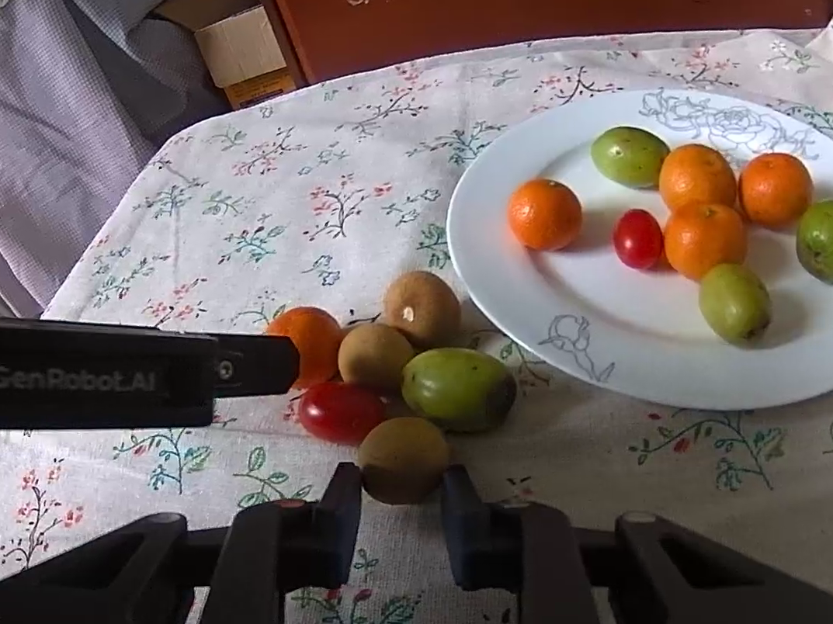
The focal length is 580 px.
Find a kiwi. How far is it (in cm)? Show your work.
Pixel: (421, 305)
Edge pixels: (390, 284), (457, 334)
Size in pixels = √((457 − 390)² + (334 − 284)²) = 84 px
Physical size ≈ 3.0 cm
Depth = focal length × physical size ÷ size in pixels = 580 × 3.0 ÷ 84 = 20.7 cm
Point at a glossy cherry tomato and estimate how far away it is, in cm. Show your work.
Pixel: (338, 414)
Edge pixels: (335, 442), (347, 384)
Size in pixels = √((347 − 335)² + (442 − 384)²) = 59 px
Physical size ≈ 2.0 cm
Depth = focal length × physical size ÷ size in pixels = 580 × 2.0 ÷ 59 = 19.7 cm
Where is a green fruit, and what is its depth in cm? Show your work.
Pixel: (459, 389)
Edge pixels: (403, 384), (515, 395)
Size in pixels = √((515 − 403)² + (395 − 384)²) = 113 px
Physical size ≈ 3.6 cm
Depth = focal length × physical size ÷ size in pixels = 580 × 3.6 ÷ 113 = 18.5 cm
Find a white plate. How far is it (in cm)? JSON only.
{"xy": [623, 329], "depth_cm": 18.6}
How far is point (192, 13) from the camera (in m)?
0.522
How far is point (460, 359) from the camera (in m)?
0.179
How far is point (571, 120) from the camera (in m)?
0.272
